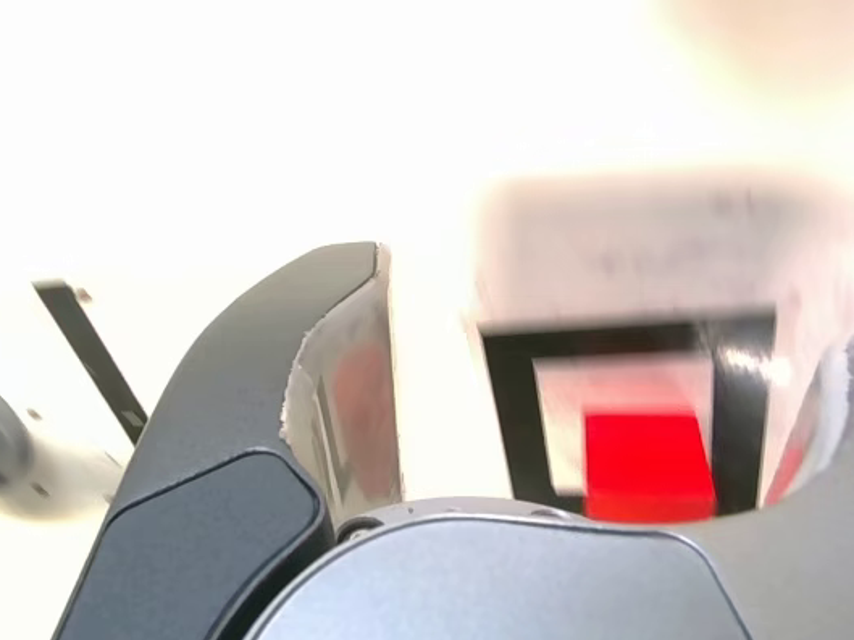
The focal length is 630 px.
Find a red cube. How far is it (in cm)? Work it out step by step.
Pixel: (644, 466)
Edge pixels: (585, 467), (707, 467)
Apparent size = 707 - 585 = 122 px
Actual size ~ 4.0 cm
Depth = focal length * actual size / apparent size = 630 * 4.0 / 122 = 20.7 cm
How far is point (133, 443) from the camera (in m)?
0.325
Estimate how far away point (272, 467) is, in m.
0.071
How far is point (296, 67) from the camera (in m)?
0.196
